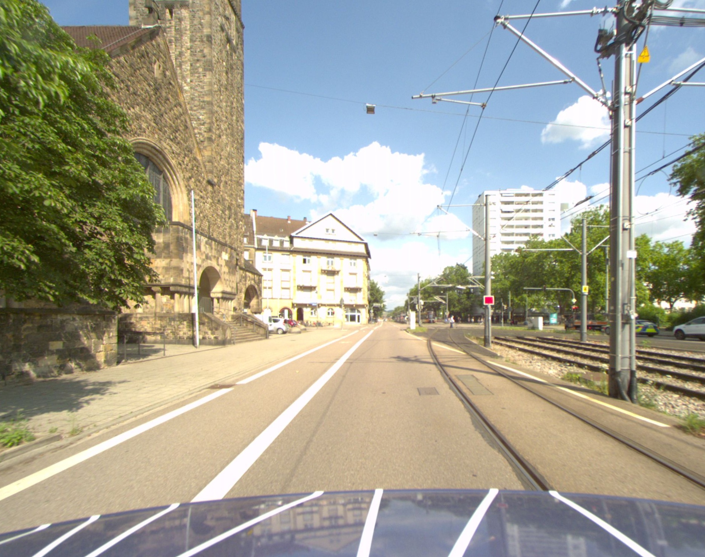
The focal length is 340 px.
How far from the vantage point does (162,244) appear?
65.4 ft

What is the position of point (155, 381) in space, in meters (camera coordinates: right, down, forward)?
(-5.25, 2.80, 9.35)

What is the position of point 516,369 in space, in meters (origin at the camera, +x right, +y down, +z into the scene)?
(5.09, 2.81, 9.88)

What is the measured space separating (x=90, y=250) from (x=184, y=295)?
33.0ft

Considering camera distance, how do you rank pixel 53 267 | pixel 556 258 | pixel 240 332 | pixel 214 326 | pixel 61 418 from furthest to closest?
1. pixel 556 258
2. pixel 240 332
3. pixel 214 326
4. pixel 53 267
5. pixel 61 418

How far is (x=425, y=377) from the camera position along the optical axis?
864 centimetres

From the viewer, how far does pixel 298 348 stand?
18690 millimetres

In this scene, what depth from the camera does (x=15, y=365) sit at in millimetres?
8254

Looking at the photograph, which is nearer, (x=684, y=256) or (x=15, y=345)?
(x=15, y=345)

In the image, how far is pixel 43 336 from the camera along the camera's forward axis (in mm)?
8930

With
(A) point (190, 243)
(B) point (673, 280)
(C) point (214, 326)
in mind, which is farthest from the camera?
(B) point (673, 280)

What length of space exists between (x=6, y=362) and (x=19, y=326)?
0.85 metres

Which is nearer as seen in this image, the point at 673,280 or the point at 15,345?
the point at 15,345

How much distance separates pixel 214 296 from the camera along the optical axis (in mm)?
24832

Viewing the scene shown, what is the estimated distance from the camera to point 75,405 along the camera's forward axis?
683 centimetres

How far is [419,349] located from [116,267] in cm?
1218

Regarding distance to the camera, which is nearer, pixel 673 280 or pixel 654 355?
pixel 654 355

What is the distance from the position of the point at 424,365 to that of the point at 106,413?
322 inches

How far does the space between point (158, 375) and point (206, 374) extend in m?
1.32

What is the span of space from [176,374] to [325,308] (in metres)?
62.2

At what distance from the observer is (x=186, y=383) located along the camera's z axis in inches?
353

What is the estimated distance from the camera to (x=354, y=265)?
7596cm

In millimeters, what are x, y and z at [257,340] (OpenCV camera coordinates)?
(-6418, 4368, 23616)
